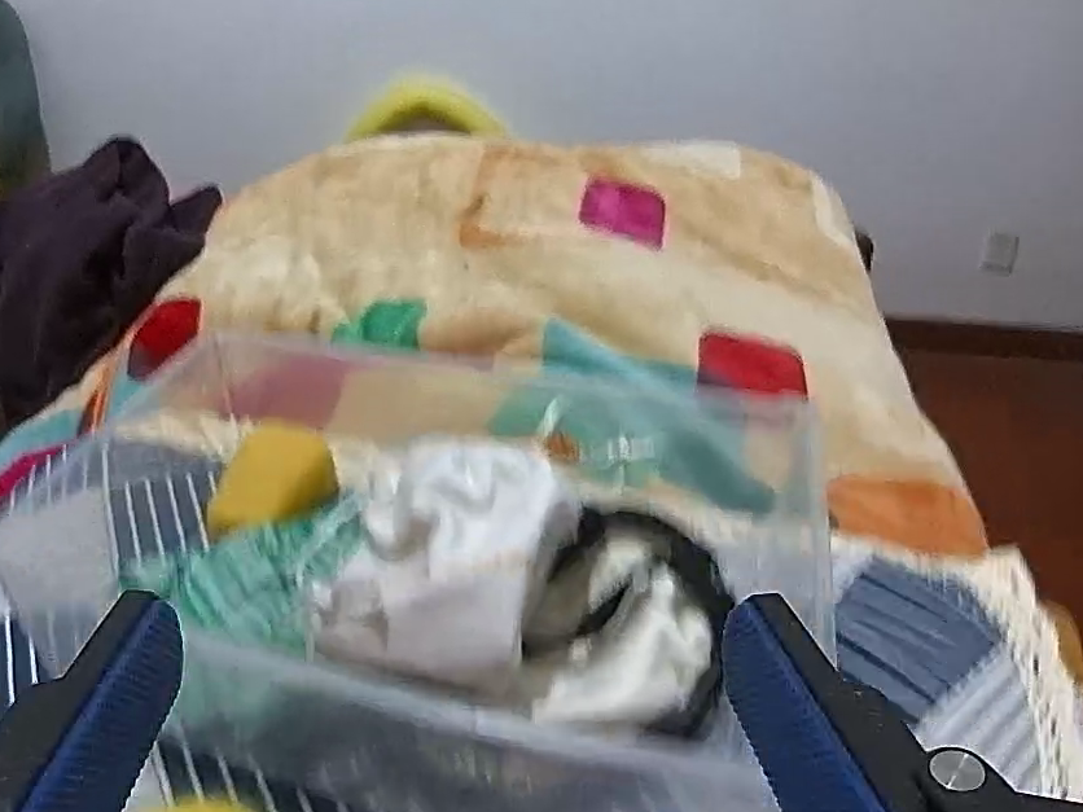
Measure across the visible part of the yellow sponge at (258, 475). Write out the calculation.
Physical span: about 4.9 cm
Edges: (218, 486), (332, 456)
Span in the image = sqrt((332 - 218)^2 + (486 - 456)^2) = 118 px
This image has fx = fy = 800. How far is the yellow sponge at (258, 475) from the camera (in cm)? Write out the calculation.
Depth = focal length * physical span / span in the image = 800 * 4.9 / 118 = 33.2 cm
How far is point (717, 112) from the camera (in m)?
1.407
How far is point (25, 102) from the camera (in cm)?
148.3
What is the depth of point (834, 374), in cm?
55.4
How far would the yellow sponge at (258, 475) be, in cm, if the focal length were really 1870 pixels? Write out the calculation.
Depth = focal length * physical span / span in the image = 1870 * 4.9 / 118 = 77.7 cm
